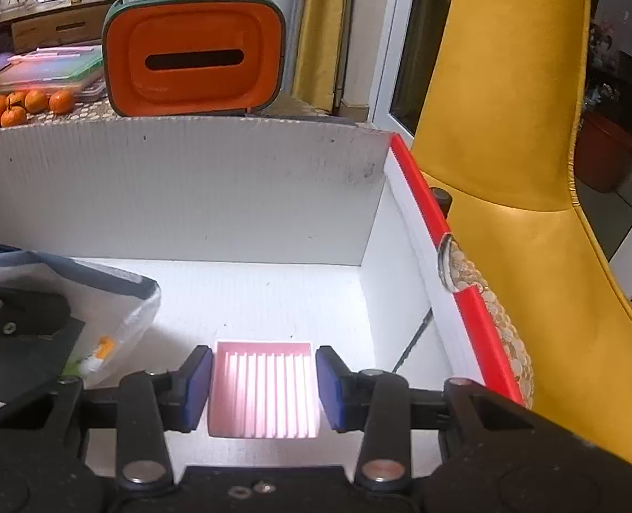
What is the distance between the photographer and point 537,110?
31.0cm

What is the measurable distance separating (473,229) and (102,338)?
0.322m

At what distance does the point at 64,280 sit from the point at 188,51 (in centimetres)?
30.3

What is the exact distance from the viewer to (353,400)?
3.73 inches

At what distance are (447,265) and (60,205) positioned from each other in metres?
0.229

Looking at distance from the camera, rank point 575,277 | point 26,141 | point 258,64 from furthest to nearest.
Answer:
point 258,64
point 575,277
point 26,141

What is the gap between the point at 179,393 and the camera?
9.0 cm

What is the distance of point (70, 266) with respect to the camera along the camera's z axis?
0.459 ft

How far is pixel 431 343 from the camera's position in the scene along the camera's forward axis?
0.164m

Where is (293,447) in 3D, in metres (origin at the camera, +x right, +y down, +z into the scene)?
(-0.009, 0.096, 0.189)

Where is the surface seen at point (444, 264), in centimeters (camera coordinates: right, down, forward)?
(5.3, 0.3, 16.1)

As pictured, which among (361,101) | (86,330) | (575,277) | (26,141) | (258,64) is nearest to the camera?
(86,330)

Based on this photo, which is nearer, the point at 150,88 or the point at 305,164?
the point at 305,164

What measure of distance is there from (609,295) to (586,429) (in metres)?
0.138

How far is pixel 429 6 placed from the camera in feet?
4.076

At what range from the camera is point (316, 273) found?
0.279 m

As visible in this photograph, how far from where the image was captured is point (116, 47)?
31.7 cm

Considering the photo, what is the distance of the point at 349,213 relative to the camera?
0.254 metres

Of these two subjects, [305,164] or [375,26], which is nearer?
[305,164]

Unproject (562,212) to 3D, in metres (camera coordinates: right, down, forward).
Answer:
(0.245, -0.043, 0.347)

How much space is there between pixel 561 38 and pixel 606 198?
6.532 ft

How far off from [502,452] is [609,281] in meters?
0.409

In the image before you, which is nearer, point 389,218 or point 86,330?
point 86,330
